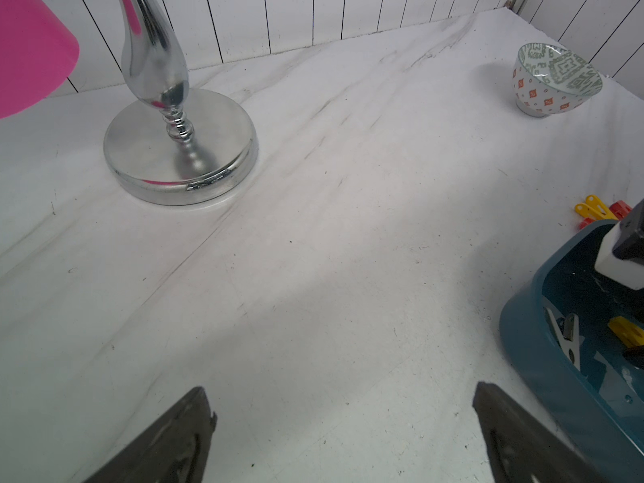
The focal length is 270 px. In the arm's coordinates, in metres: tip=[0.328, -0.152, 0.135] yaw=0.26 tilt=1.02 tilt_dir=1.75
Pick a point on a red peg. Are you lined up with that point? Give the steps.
Red peg: pixel (619, 206)
Going straight down, the gripper lands at: (313, 406)
Error right in the picture: about 0.353 m
Error up in the picture: about 0.191 m
Picture right, in the arm's axes = (cos(yaw), sin(yaw)) = (cos(0.26), sin(0.26)) = (0.966, 0.257)
Picture up, in the arm's axes = (-sin(yaw), cos(yaw)) = (-0.257, 0.966)
Move = error right * picture right + error up * picture up = 0.353 * (0.966, 0.257) + 0.191 * (-0.257, 0.966) = (0.292, 0.275) m
New position = tip + move = (0.328, -0.152) + (0.292, 0.275) = (0.620, 0.123) m
Length of the move = sqrt(0.292^2 + 0.275^2) = 0.401 m
Lined up (within 0.02 m)? 0.401 >= 0.02, so no
